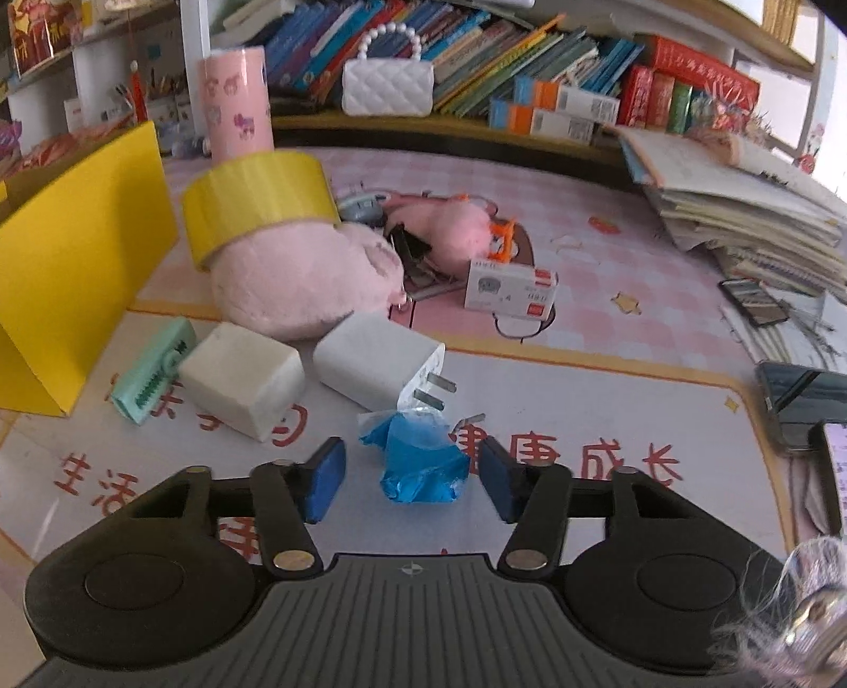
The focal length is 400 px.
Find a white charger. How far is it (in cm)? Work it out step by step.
Location: (379, 365)
Edges: (312, 360), (443, 365)
Size in pixels = √((443 − 312)² + (365 − 360)²) = 131 px
Physical size ≈ 6.5 cm
Depth = focal length × physical size / size in pixels = 400 × 6.5 / 131 = 19.8 cm
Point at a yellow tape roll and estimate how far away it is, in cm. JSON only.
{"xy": [260, 199], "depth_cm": 17.6}
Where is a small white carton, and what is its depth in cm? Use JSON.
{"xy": [511, 286], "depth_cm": 23.4}
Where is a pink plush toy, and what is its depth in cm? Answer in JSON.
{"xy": [297, 281], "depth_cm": 18.6}
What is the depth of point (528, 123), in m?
0.454
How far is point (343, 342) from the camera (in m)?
0.191
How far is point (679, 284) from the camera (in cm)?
29.5
